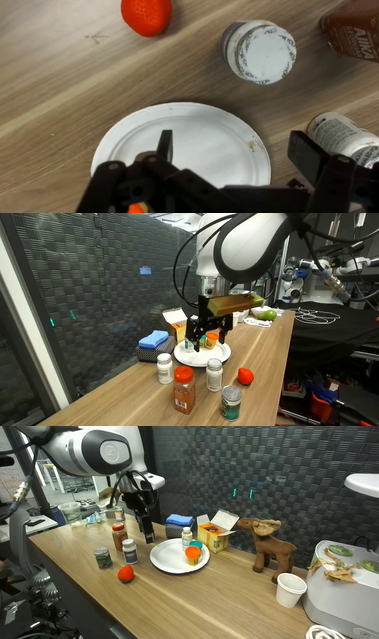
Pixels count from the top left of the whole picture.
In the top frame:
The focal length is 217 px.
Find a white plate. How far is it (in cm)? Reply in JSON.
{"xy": [204, 141], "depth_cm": 26.7}
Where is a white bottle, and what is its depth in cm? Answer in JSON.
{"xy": [337, 136], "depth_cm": 21.7}
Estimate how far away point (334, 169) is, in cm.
10.2
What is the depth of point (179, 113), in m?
0.23
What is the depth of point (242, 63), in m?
0.15
